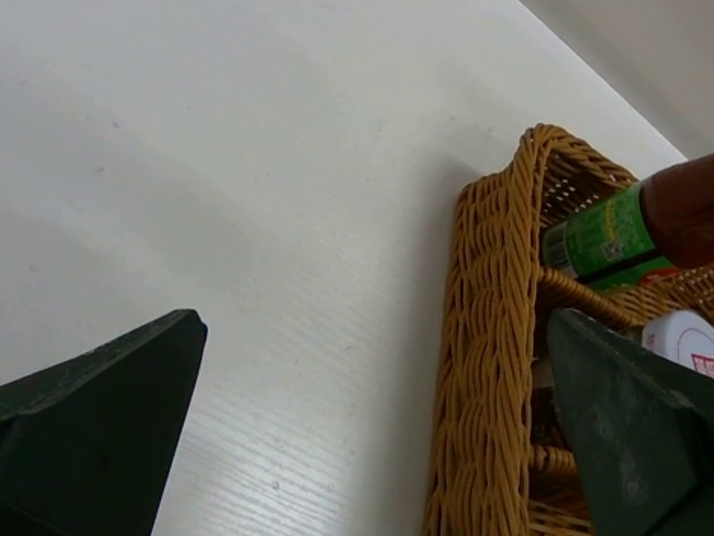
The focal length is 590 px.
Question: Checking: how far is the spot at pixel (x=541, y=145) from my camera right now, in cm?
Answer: 30.8cm

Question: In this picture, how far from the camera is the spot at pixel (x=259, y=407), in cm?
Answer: 24.2cm

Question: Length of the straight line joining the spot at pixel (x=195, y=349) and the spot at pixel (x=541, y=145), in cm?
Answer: 22.6cm

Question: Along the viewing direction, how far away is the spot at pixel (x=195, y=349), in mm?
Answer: 153mm

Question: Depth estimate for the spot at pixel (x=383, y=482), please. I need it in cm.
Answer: 25.8cm

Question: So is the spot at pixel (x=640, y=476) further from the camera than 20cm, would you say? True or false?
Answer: False

